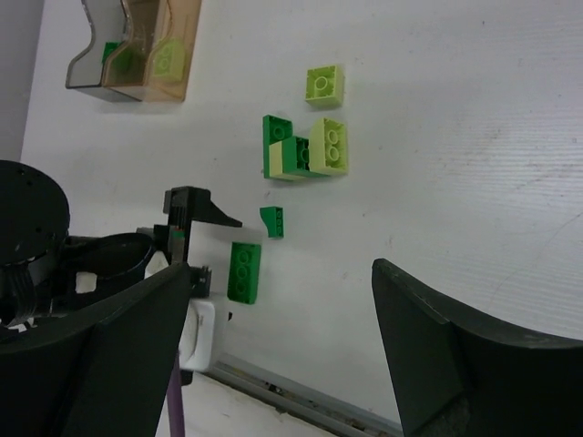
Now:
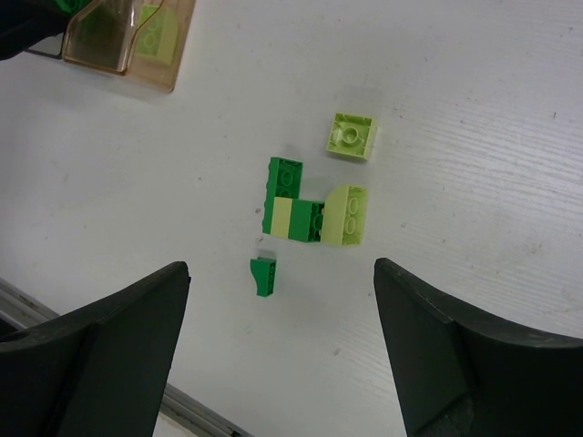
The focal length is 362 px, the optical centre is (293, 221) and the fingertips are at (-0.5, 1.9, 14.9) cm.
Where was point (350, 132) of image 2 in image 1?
[320, 81]
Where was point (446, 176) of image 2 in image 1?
[407, 97]
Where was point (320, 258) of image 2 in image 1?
[317, 194]
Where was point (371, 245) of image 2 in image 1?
[357, 172]
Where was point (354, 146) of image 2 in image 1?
[325, 90]
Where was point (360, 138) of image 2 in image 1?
[329, 83]
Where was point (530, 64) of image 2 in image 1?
out of view
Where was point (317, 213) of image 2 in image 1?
[303, 148]
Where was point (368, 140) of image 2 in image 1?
[336, 83]
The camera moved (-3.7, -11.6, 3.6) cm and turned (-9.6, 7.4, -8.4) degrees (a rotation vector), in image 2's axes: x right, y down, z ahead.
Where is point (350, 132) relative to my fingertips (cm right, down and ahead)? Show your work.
Match in image 1: (320, 81)
Lens distortion: small
With the camera's turn undone = (320, 81) rotated by (9.6, -7.4, 8.4) degrees = (300, 9)
Parallax in y = 9 - 132 = -123 px
Pixels from centre = 9 - 221 = -212 px
Depth = (focal length · move down - pixels from centre · move ahead) / parallax = (362 · (-11.6) - (-212) · 3.6) / (-123) = (-4199.2 - (-763.2)) / (-123) = -3436 / (-123) = 27.9 cm
Right of the camera = (x - centre x) · depth / focal length = (350 - 293) · 27.9 / 362 = 4.4 cm
Down from the camera = (y - centre y) · depth / focal length = (132 - 221) · 27.9 / 362 = -6.9 cm
Offset = (right, down, depth) - fingertips = (4.4, -6.9, 27.9) - (-0.5, 1.9, 14.9) = (4.9, -8.8, 13.0) cm
Between the fingers? no
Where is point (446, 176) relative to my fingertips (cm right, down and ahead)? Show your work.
Match in image 1: (407, 97)
Lens distortion: small
With the camera's turn undone = (407, 97) rotated by (9.6, -7.4, 8.4) degrees = (385, 46)
Parallax in y = 46 - 176 = -130 px
Pixels from centre = 46 - 221 = -175 px
Depth = (focal length · move down - pixels from centre · move ahead) / parallax = (362 · (-11.6) - (-175) · 3.6) / (-130) = (-4199.2 - (-630)) / (-130) = -3569.2 / (-130) = 27.5 cm
Right of the camera ≈ 11.8 cm
Down from the camera ≈ -3.5 cm
Offset = (right, down, depth) - fingertips = (11.8, -3.5, 27.5) - (-0.5, 1.9, 14.9) = (12.3, -5.4, 12.6) cm
Between the fingers? no
